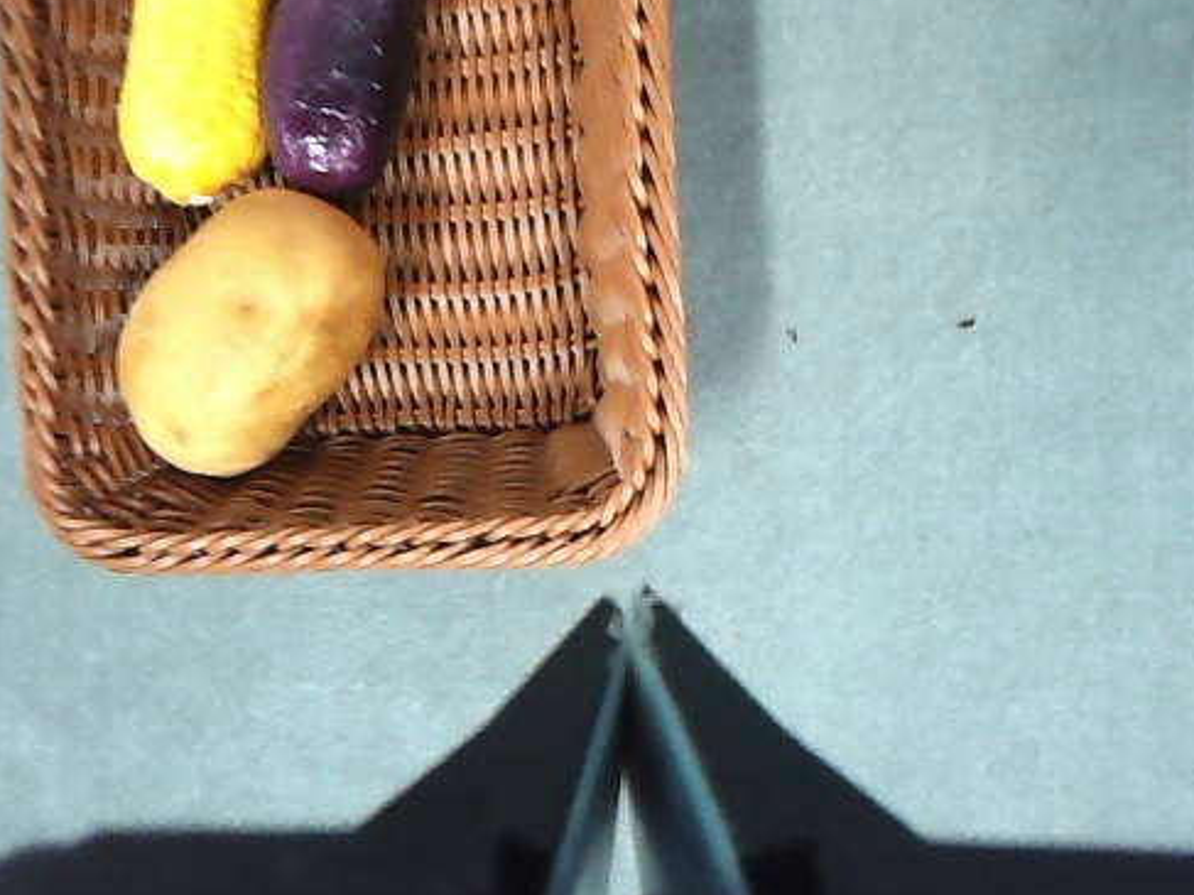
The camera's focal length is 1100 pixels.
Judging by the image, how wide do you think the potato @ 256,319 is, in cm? Around 5.6 cm across.
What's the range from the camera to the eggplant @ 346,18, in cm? The camera is 31.0 cm from the eggplant @ 346,18.
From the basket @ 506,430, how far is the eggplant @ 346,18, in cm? Close to 13.2 cm.
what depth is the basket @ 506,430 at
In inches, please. The basket @ 506,430 sits about 14.1 in away.
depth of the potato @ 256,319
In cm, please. The depth is 30.0 cm.
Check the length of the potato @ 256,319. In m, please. around 0.086 m
